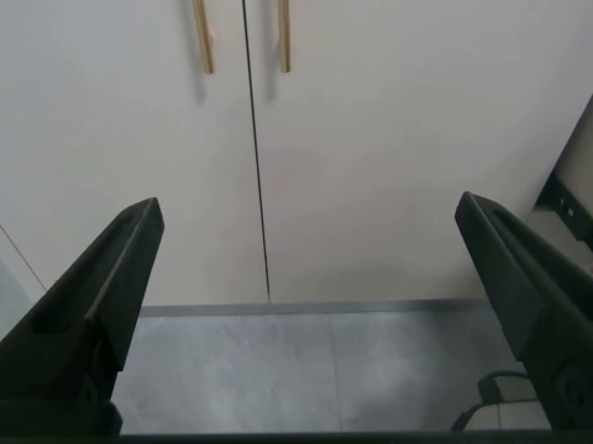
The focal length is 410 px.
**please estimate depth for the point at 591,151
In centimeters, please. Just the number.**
50.2

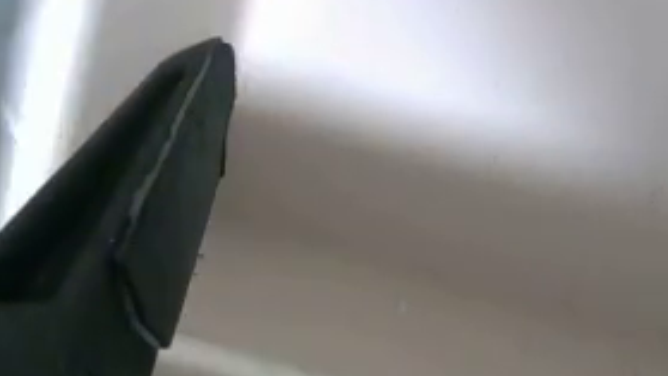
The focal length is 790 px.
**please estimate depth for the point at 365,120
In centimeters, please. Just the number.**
37.7

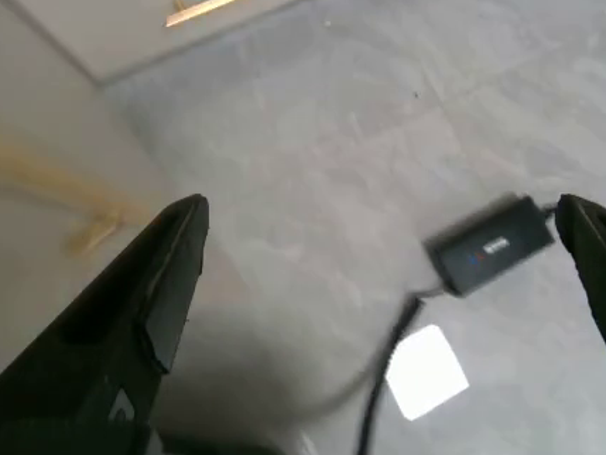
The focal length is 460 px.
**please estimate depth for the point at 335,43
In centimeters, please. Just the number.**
79.4

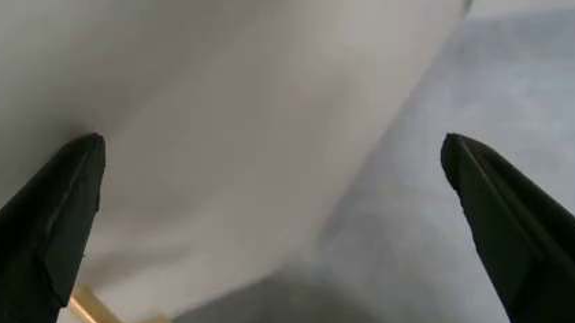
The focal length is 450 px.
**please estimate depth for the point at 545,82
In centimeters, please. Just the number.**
64.6

